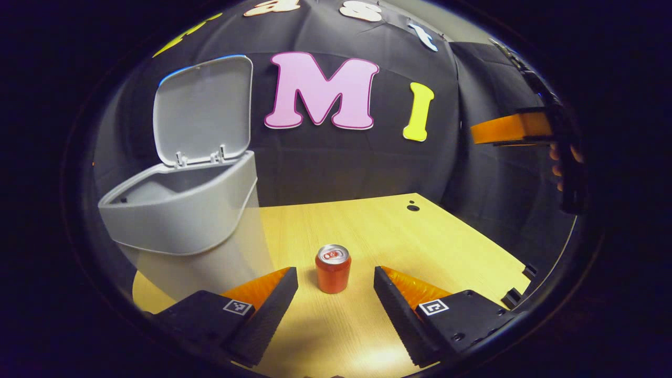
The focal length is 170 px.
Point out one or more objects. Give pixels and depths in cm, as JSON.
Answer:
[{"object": "pop can", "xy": [333, 268], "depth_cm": 25.7}, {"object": "desktop", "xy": [420, 236], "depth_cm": 49.6}]

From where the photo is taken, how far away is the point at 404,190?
2.577 ft

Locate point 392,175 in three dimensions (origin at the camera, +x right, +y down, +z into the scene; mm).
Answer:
(252, -95, 706)

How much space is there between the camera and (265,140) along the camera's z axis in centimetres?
47.1

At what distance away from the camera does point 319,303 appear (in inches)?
10.89

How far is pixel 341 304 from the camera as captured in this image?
275mm

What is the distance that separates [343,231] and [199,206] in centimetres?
46.2

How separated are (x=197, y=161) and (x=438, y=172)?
99.2cm

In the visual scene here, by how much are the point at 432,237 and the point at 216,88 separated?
2.319ft

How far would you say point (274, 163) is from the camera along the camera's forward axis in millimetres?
525

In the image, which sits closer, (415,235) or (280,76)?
(280,76)

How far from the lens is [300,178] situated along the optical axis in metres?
0.586

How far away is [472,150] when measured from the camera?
26.03 inches

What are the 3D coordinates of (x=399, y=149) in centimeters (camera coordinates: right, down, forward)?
(26.5, -21.0, 63.7)

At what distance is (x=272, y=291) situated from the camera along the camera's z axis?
0.093 m

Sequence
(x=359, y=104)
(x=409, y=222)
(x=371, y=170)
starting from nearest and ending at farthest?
(x=359, y=104)
(x=409, y=222)
(x=371, y=170)

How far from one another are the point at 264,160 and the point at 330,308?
1.676ft

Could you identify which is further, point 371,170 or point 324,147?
point 371,170
